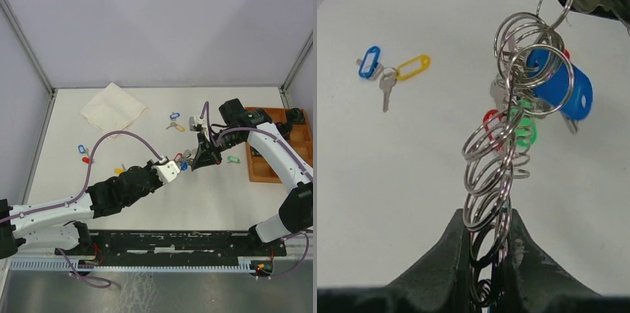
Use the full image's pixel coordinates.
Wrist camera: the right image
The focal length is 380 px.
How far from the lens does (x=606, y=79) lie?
0.354 metres

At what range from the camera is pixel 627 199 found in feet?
1.016

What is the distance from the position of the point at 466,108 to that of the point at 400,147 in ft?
0.290

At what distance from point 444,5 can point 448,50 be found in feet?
0.232

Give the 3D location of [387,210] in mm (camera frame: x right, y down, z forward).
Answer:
(-93, 59, 417)

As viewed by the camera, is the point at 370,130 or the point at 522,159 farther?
the point at 370,130

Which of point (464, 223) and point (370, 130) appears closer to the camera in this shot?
point (464, 223)

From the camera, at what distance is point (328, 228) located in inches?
17.56

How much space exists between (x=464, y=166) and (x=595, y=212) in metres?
0.141

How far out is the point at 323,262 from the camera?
1.419ft

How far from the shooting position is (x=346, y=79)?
0.519m

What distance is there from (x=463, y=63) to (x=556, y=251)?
23.6 cm

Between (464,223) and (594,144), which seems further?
(594,144)

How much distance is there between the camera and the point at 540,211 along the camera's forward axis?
0.340 metres

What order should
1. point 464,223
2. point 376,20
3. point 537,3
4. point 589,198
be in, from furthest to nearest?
point 376,20
point 537,3
point 589,198
point 464,223

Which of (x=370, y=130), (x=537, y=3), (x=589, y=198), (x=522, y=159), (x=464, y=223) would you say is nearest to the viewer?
(x=464, y=223)

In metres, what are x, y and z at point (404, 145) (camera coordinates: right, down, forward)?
(-0.077, -0.012, 0.437)

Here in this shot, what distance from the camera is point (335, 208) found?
1.481 feet

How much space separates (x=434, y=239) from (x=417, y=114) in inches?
5.85

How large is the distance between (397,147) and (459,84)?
99mm

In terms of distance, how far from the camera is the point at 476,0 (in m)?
0.462

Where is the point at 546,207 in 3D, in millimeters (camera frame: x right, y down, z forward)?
(65, 46, 339)

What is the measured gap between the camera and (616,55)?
0.357m
